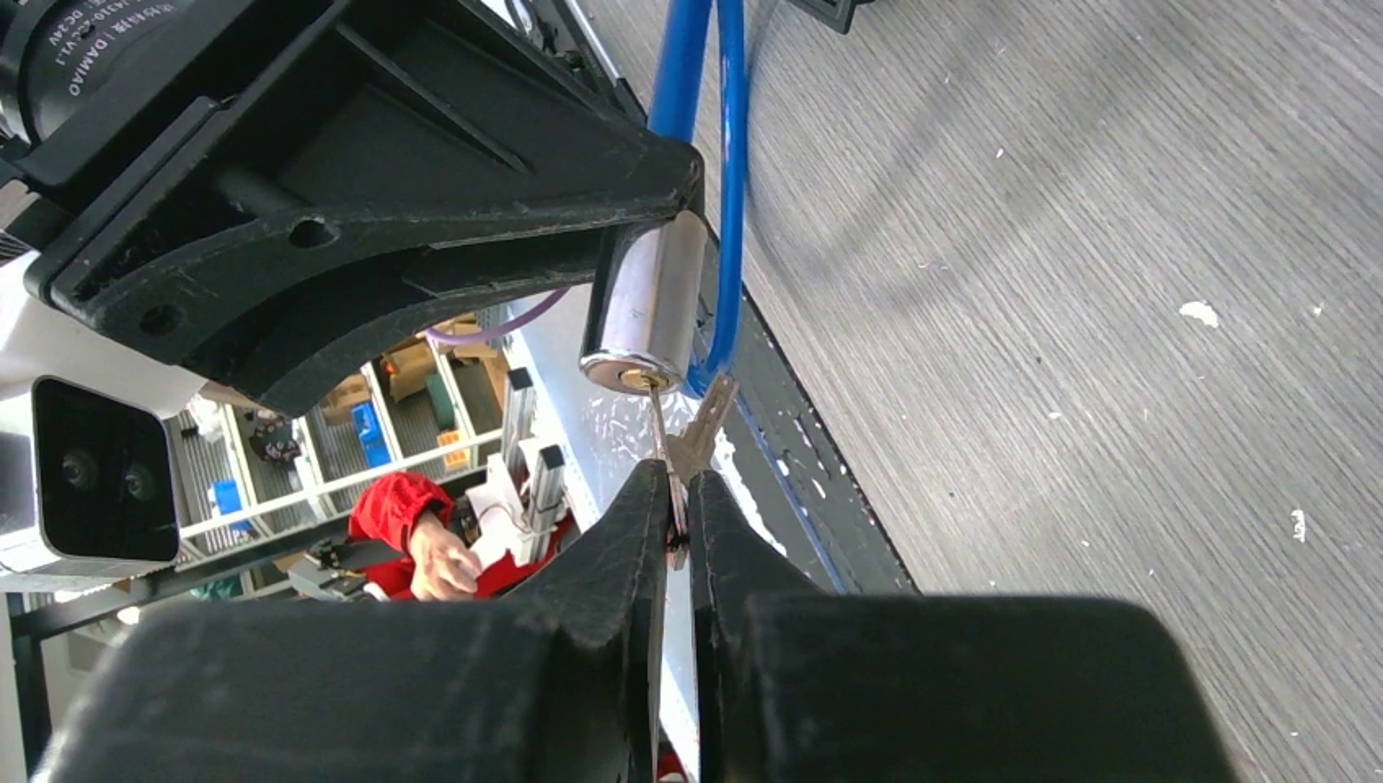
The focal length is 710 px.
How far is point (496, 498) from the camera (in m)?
1.138
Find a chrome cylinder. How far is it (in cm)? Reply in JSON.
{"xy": [646, 294], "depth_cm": 15.8}
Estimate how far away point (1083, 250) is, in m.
0.227
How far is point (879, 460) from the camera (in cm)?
35.1
